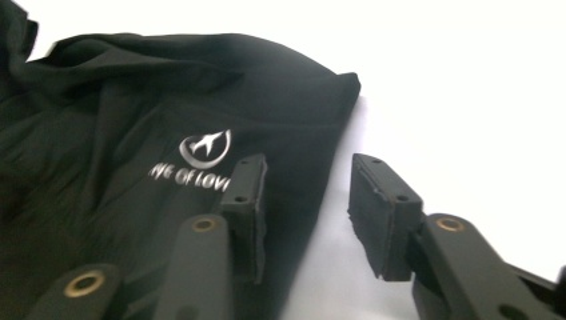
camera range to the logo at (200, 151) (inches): 6.3
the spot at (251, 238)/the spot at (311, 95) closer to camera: spot at (251, 238)
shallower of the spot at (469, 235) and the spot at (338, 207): spot at (469, 235)
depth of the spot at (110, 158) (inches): 6.9
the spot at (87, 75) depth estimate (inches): 8.0
